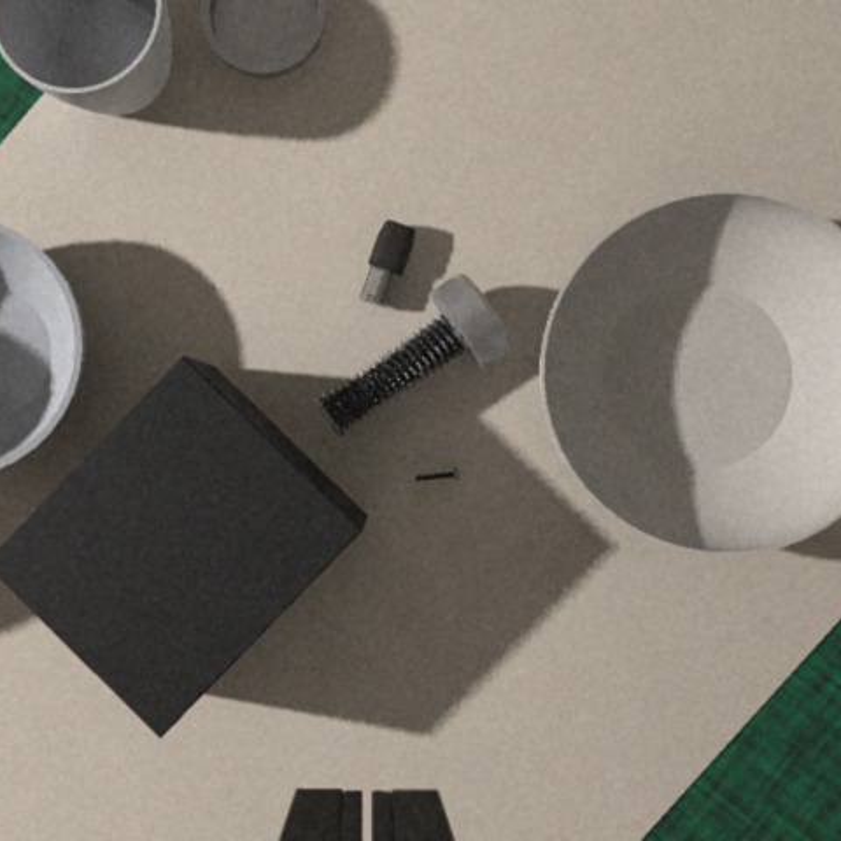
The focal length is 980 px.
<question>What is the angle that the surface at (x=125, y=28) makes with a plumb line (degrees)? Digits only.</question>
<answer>90</answer>
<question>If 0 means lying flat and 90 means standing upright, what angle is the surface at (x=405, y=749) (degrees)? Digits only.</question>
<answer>0</answer>
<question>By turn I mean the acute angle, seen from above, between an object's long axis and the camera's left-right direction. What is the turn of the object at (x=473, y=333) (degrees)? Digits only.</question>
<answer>34</answer>
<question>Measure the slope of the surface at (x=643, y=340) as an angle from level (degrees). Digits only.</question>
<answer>0</answer>
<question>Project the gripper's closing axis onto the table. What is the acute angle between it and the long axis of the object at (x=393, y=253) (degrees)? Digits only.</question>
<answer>71</answer>
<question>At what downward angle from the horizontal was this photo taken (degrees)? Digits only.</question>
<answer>89</answer>
